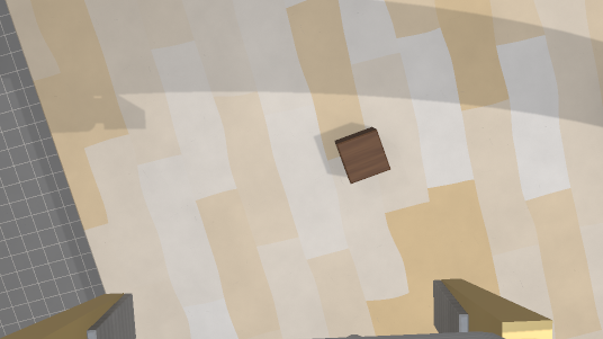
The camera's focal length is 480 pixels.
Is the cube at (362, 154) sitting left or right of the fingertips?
Right.

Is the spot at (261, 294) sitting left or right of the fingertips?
Left.

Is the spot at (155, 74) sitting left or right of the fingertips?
Left.

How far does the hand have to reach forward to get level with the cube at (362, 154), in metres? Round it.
Approx. 0.30 m.

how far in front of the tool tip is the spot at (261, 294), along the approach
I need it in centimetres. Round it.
About 34 cm, forward only.

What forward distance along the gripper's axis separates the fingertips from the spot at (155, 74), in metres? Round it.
About 0.33 m, forward only.

